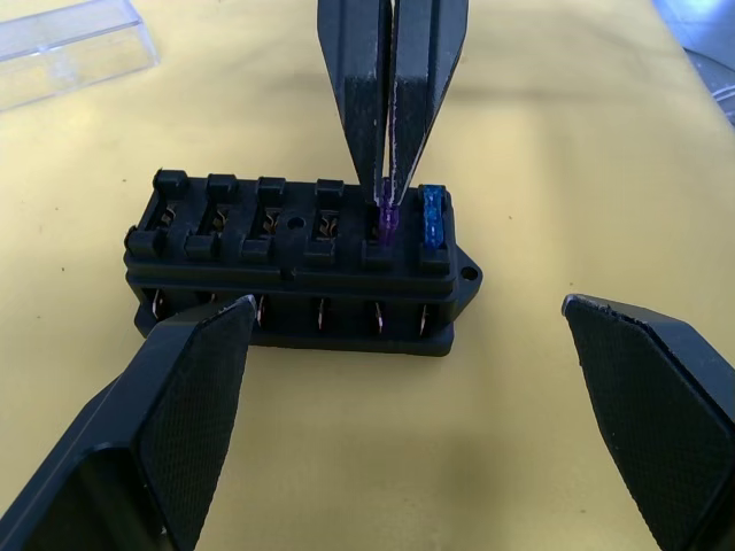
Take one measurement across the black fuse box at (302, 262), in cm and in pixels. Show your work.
Actual size ≈ 10.3 cm
Endpoints: (127, 252), (481, 274)
Size in pixels = sqrt((481 - 127)^2 + (274 - 252)^2) = 355 px
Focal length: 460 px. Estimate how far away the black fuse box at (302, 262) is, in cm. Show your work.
Distance = focal length * actual size / size in pixels = 460 * 10.3 / 355 = 13.3 cm
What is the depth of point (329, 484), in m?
0.11
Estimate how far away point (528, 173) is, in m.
0.18
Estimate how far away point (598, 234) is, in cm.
15.9
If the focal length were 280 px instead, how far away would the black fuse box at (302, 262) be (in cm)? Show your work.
Distance = focal length * actual size / size in pixels = 280 * 10.3 / 355 = 8.1 cm
